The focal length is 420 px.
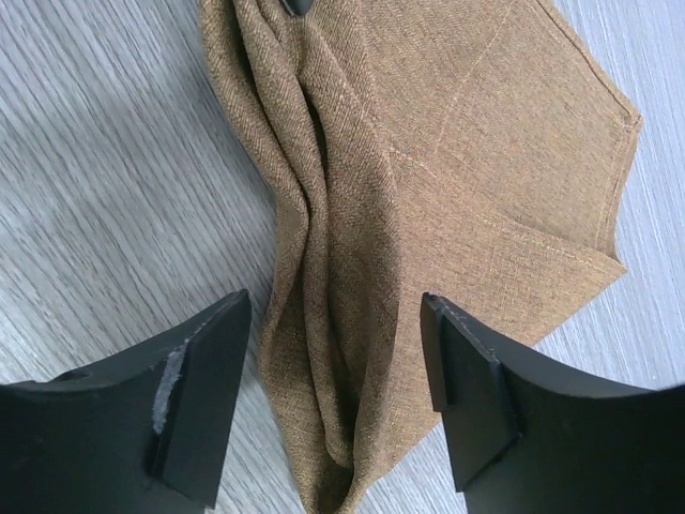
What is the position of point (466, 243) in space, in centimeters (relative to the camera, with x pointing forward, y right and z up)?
(22.1, 6.4, 0.7)

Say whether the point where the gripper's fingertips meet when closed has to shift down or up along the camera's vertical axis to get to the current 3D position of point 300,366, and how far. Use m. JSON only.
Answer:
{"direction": "down", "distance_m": 0.027}

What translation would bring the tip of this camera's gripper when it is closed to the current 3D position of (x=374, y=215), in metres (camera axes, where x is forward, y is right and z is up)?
(0.001, 0.013, 0.032)

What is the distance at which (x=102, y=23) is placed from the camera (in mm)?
137

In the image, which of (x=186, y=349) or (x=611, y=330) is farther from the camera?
(x=611, y=330)

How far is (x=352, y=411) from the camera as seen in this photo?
0.177m

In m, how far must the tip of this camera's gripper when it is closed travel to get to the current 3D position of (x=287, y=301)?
0.024

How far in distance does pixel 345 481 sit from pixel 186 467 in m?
0.113

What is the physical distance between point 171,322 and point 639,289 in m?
0.346

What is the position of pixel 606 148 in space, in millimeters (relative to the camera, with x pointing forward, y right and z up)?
(296, 187, 77)

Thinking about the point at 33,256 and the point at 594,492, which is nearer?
the point at 594,492

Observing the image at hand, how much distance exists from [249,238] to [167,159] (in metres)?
0.041

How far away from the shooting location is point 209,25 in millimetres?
126

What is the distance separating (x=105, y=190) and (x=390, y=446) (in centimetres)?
16.0

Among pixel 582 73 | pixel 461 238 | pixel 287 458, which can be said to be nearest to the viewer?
pixel 287 458

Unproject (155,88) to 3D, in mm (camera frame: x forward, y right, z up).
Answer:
(146, -66, 59)

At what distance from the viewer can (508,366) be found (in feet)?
0.273

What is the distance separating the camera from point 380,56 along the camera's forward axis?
19.5 centimetres

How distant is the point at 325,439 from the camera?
178 millimetres

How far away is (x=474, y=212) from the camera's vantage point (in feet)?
0.740

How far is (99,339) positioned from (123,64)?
0.306ft

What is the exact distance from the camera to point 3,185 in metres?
0.125

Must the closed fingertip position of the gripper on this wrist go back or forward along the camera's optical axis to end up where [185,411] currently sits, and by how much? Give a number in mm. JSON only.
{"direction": "back", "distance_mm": 59}

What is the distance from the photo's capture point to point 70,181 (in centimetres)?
13.4

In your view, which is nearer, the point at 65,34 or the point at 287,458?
the point at 65,34

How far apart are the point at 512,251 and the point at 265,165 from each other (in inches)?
5.95

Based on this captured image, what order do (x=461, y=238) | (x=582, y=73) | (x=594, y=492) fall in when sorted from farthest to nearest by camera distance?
(x=582, y=73) > (x=461, y=238) > (x=594, y=492)
